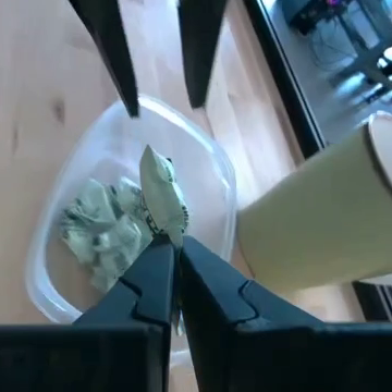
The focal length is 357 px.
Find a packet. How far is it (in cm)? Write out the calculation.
Position in the image: (162, 194)
Edge pixels: (143, 203), (180, 191)
Apparent span = √((180 - 143)² + (203 - 191)²) = 39 px
Real span ≈ 1.3 cm
Depth = focal length · real span / apparent span = 357 · 1.3 / 39 = 11.9 cm
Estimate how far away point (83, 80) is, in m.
0.265
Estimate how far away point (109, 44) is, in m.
0.143
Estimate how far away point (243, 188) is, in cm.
30.8
